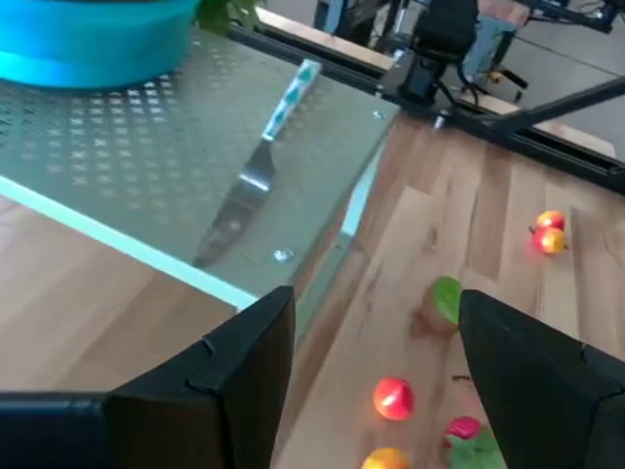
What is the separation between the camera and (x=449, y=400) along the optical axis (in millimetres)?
332

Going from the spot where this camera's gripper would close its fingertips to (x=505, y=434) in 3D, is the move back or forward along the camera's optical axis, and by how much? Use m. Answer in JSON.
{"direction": "back", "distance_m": 0.029}

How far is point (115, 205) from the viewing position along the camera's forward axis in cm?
20.9

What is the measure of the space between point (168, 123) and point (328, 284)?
202 millimetres

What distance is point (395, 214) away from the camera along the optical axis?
1.594 feet

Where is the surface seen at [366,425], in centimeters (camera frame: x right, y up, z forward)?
(4.0, -14.0, 30.7)

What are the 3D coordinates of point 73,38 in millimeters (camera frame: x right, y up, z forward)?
(-125, 103, 229)

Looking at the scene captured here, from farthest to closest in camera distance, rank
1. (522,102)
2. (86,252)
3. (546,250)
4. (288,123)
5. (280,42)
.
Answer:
(522,102) → (280,42) → (546,250) → (86,252) → (288,123)

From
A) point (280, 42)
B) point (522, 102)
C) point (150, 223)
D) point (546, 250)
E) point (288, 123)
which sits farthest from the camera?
point (522, 102)

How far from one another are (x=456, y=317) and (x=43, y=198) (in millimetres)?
303

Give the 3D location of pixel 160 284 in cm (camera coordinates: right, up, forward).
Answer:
(-12.7, -4.2, 36.3)

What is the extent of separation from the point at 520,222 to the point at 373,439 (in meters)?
0.352

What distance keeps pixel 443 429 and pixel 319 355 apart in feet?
0.362

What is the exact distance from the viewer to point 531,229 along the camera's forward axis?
51.3 centimetres

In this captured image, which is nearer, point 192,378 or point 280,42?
point 192,378

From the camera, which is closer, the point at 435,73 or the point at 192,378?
the point at 192,378

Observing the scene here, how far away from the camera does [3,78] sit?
267mm

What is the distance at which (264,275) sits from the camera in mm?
195

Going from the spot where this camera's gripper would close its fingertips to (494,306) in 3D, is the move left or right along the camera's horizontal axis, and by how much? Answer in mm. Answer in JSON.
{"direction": "right", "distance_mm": 23}

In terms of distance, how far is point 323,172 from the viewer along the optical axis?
10.26 inches

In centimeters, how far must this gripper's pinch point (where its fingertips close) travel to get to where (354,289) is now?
29.0

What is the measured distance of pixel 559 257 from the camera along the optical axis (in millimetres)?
486

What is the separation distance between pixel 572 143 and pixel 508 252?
0.322m

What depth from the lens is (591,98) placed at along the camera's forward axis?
1.833 feet

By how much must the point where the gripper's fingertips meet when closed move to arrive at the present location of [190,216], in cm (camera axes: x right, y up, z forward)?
(-7.6, 2.9, 10.4)

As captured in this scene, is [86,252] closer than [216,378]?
No

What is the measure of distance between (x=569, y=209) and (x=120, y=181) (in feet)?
1.871
